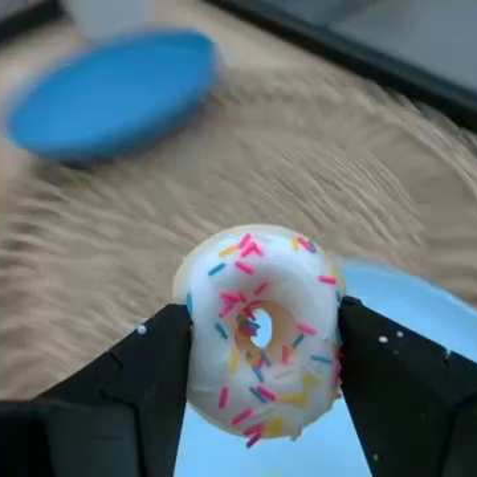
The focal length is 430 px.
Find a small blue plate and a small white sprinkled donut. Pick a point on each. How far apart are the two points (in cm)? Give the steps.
Small blue plate: at (114, 98), depth: about 40.5 cm
Small white sprinkled donut: at (261, 391), depth: about 9.0 cm
Difference across the image: about 19.9 cm
Depth difference = 40.5 - 9.0 = 31.5 cm
Straight-line distance = sqrt(difference across the image^2 + depth difference^2) = sqrt(19.9^2 + 31.5^2) = 37.3 cm
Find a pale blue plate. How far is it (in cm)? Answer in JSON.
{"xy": [326, 455], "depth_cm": 18.3}
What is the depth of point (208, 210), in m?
0.297
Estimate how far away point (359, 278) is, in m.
0.219
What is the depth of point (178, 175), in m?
0.326
